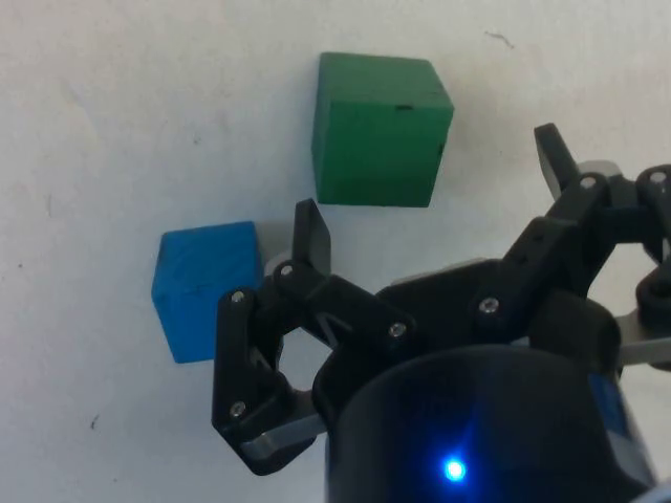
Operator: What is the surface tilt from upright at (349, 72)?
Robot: 0 deg.
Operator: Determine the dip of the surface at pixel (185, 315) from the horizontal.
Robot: 1 deg.
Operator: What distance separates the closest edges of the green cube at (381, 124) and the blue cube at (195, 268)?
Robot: 0.054 m.
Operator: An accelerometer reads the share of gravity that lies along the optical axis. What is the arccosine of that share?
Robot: 39 deg.
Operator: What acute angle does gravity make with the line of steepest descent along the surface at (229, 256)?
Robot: 0 deg.
